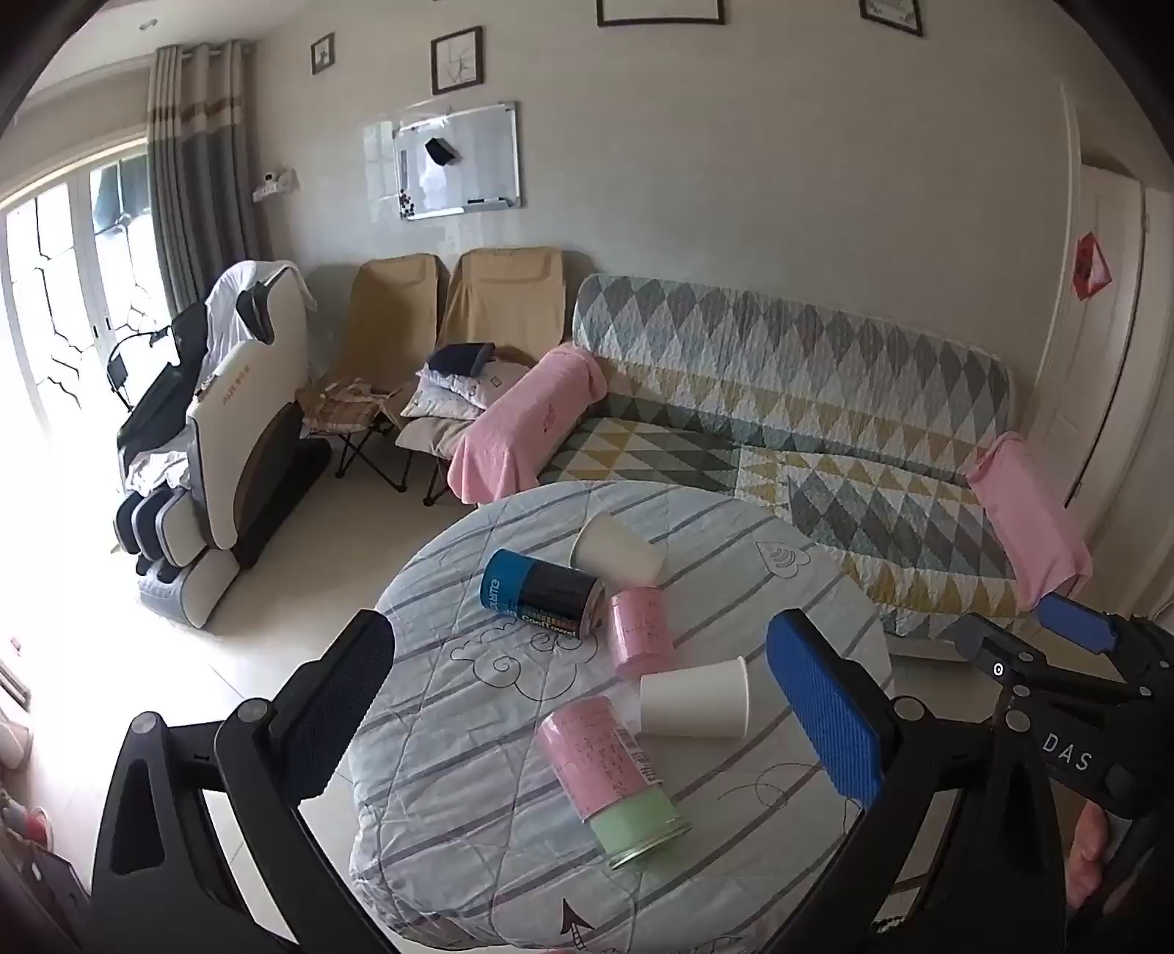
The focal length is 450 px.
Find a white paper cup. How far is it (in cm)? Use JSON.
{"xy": [703, 700], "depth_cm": 30.9}
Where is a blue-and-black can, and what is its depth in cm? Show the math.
Position in the image: (556, 597)
Endpoints: (484, 575), (601, 612)
Span in the image = √((601 - 484)² + (612 - 575)²) = 123 px
Physical span ≈ 11.8 cm
Distance = focal length · physical span / span in the image = 450 · 11.8 / 123 = 43.2 cm
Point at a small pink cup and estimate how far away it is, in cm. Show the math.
Position in the image: (642, 643)
Endpoints: (610, 640), (667, 628)
Span in the image = √((667 - 610)² + (640 - 628)²) = 58 px
Physical span ≈ 5.1 cm
Distance = focal length · physical span / span in the image = 450 · 5.1 / 58 = 39.6 cm
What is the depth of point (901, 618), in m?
0.86
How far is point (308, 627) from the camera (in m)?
1.24
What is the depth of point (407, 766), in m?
0.31
